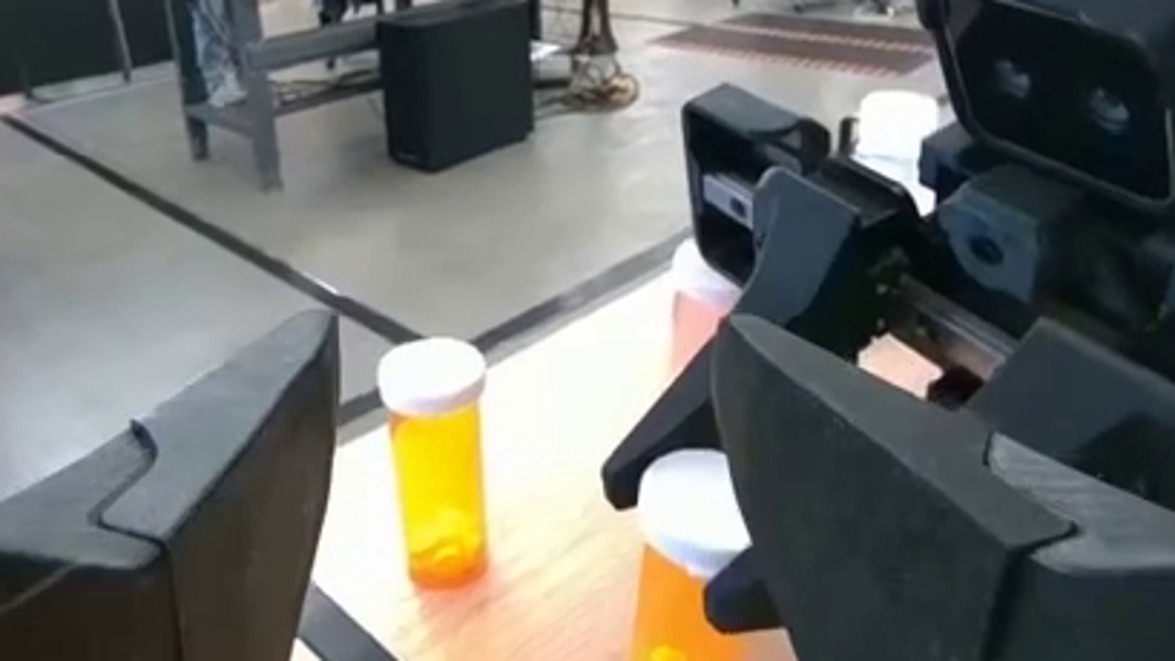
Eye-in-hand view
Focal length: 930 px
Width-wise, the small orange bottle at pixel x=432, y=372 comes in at 2.2 centimetres.
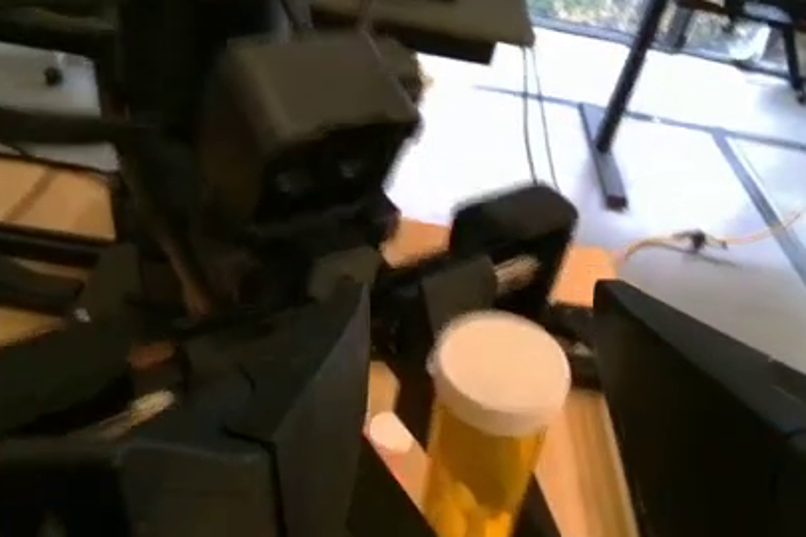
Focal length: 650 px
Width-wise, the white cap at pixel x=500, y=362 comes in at 2.6 centimetres.
